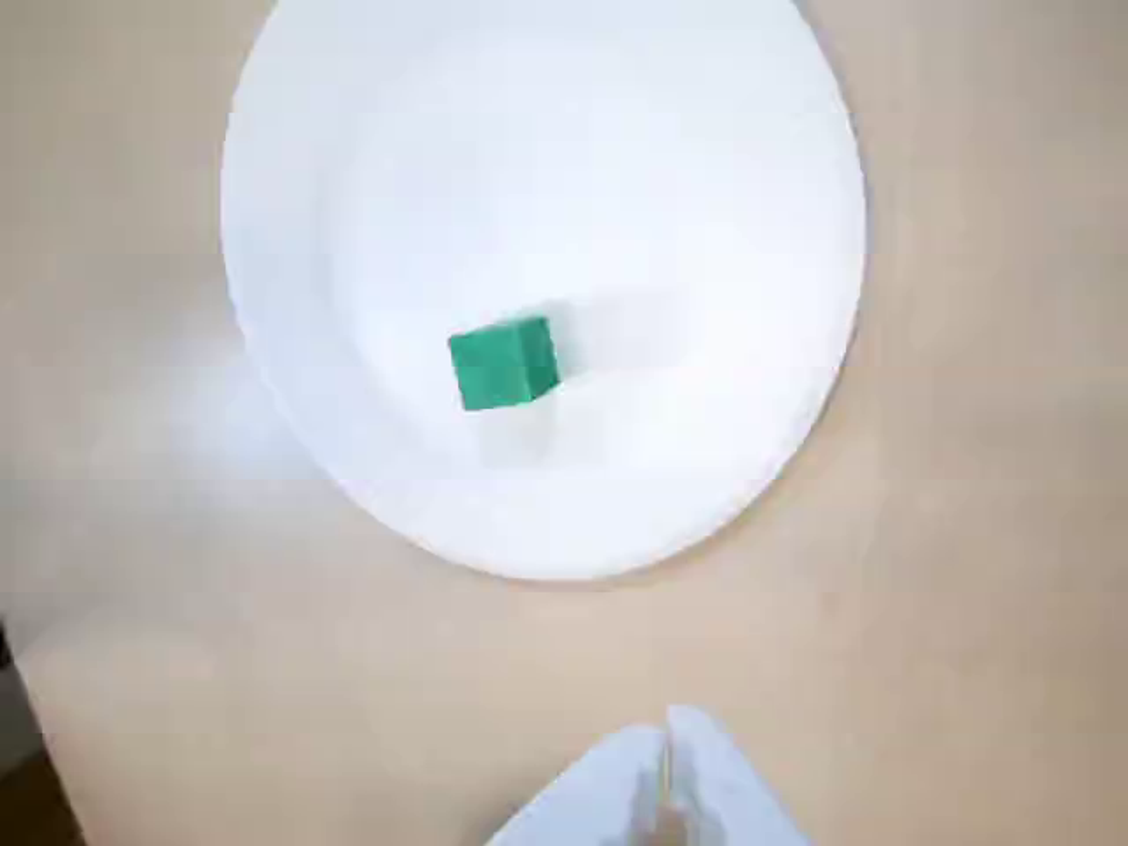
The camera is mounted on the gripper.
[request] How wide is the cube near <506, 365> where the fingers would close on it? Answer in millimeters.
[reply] 31
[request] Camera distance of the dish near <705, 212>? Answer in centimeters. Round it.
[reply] 16
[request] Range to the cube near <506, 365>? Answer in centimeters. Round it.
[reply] 18
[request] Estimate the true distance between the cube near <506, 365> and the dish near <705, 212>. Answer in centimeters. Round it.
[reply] 7
